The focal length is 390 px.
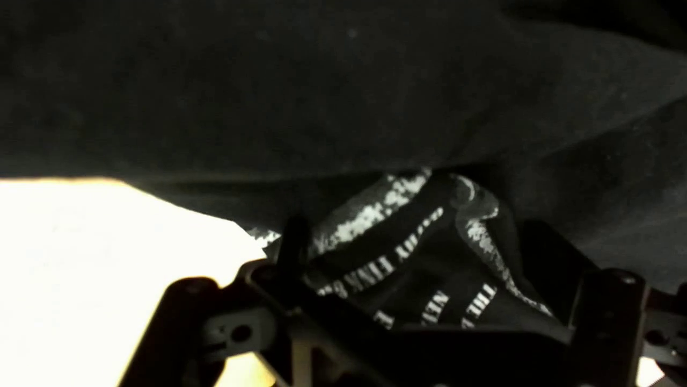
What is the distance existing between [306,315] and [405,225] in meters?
0.07

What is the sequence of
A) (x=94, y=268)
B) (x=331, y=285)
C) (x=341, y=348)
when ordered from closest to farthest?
(x=341, y=348), (x=331, y=285), (x=94, y=268)

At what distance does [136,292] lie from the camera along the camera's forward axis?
19.1 centimetres

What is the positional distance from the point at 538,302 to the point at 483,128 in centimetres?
7.4

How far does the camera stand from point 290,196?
15.3 cm

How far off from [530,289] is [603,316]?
67 mm

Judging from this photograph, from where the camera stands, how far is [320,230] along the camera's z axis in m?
0.15

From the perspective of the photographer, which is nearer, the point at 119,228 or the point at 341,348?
the point at 341,348

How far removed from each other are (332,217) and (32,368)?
0.19 m

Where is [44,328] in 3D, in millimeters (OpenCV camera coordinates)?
(-146, 66, 192)

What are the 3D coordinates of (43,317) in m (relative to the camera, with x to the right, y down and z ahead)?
(-0.143, 0.059, 0.188)

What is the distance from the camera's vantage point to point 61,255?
17.0 cm

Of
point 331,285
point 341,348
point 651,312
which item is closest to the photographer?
point 341,348

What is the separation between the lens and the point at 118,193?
16.4cm

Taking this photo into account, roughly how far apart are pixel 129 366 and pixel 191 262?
0.366ft

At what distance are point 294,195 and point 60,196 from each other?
0.310 feet

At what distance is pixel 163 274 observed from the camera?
0.19m

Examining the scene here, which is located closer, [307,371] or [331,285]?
[307,371]

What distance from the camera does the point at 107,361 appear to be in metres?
0.21

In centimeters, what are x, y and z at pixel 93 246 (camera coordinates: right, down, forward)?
(-10.9, 2.3, 17.2)

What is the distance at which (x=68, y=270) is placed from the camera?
175 mm

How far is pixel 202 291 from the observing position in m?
0.10
